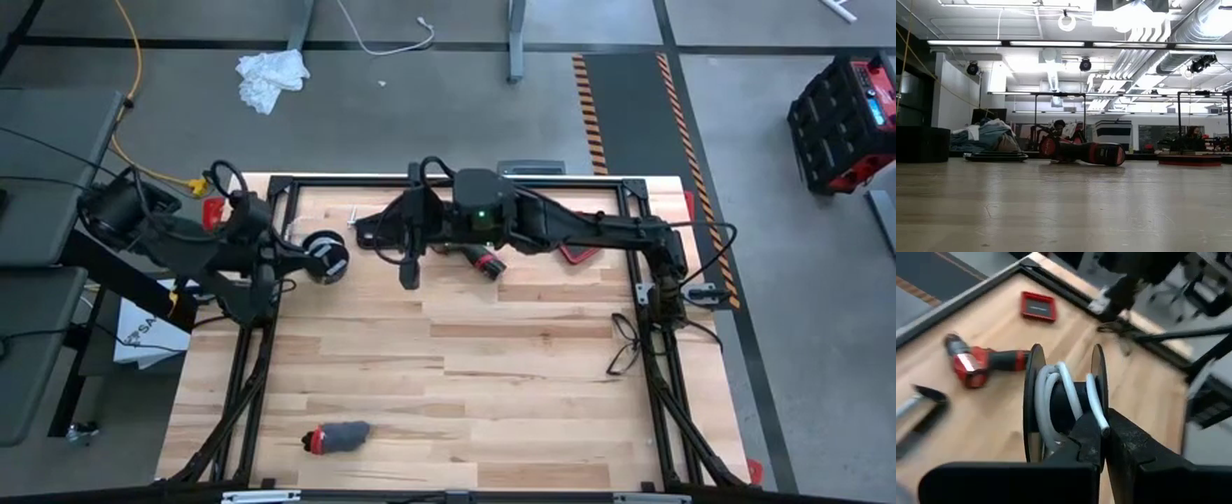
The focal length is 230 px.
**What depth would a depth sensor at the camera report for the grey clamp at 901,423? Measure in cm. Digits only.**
45.1

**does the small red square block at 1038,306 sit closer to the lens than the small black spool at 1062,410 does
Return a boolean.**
False

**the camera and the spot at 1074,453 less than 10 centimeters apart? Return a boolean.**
True

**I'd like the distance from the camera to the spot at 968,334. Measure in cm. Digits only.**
62.0

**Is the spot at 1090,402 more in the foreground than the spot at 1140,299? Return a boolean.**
True

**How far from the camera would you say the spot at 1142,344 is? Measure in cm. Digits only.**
81.6

